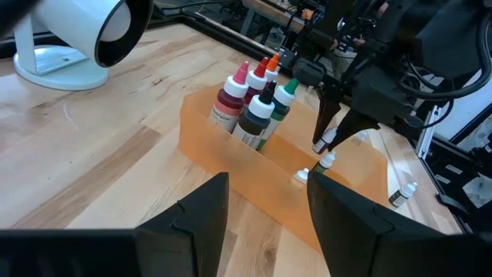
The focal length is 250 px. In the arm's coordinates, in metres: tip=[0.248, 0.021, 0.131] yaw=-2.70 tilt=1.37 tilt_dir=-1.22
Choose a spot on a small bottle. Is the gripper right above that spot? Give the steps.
Small bottle: pixel (403, 193)
Spot straight below the gripper: below the picture
Offset right in the picture ≈ 0.308 m
Offset up in the picture ≈ 0.213 m
Picture right, in the arm's axes = (cos(yaw), sin(yaw)) = (cos(-2.70), sin(-2.70)) = (-0.904, -0.427)
Picture up, in the arm's axes = (-sin(yaw), cos(yaw)) = (0.427, -0.904)
Move = offset right * picture right + offset up * picture up = 0.308 * (-0.904, -0.427) + 0.213 * (0.427, -0.904) = (-0.187, -0.324) m
Goal = tip + move = (0.248, 0.021) + (-0.187, -0.324) = (0.061, -0.303) m
Length of the move = sqrt((-0.187)^2 + (-0.324)^2) = 0.374 m
Lined up (within 0.02 m)? 0.374 >= 0.02, so no
